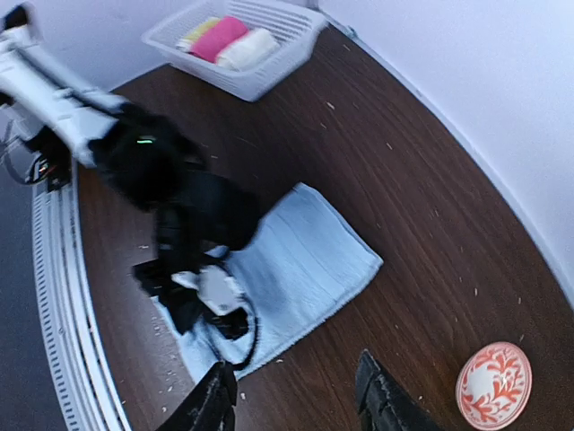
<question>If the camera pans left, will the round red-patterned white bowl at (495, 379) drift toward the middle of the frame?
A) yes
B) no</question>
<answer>B)</answer>
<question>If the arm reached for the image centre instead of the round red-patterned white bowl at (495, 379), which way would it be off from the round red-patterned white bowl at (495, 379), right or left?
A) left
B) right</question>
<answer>A)</answer>
